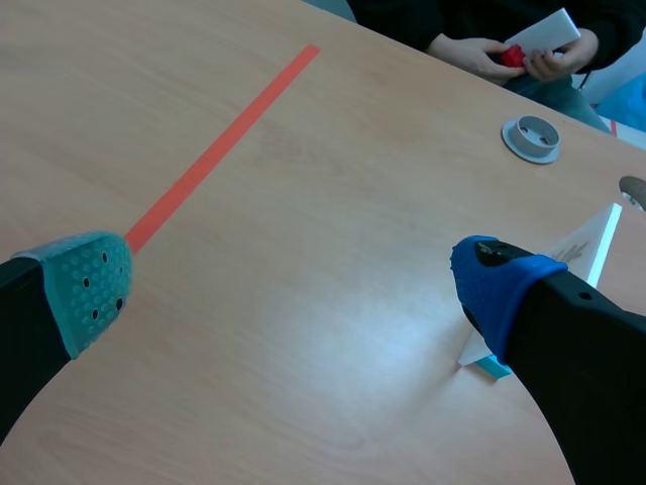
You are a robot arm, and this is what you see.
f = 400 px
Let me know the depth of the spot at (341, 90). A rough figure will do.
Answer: roughly 52 centimetres
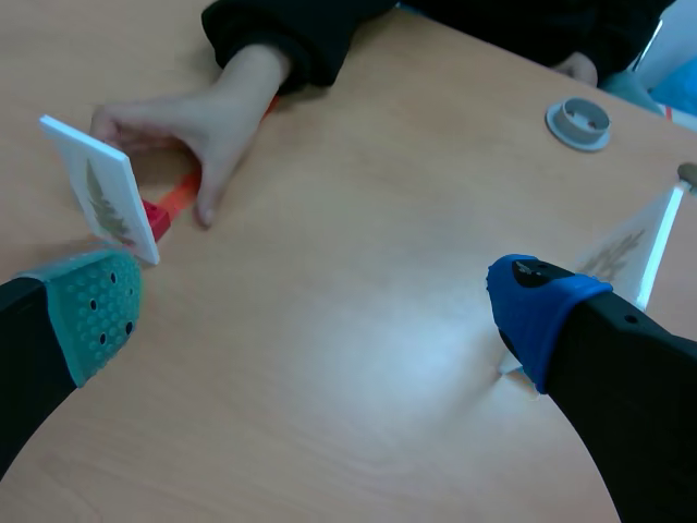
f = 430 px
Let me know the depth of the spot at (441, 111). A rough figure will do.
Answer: roughly 49 centimetres
